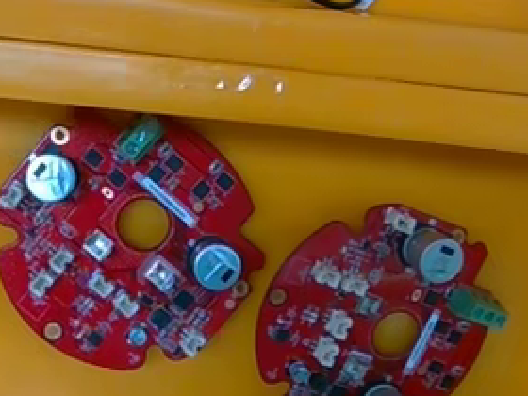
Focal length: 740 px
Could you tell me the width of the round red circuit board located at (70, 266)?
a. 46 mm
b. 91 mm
b.

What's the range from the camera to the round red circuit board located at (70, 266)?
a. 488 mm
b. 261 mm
b.

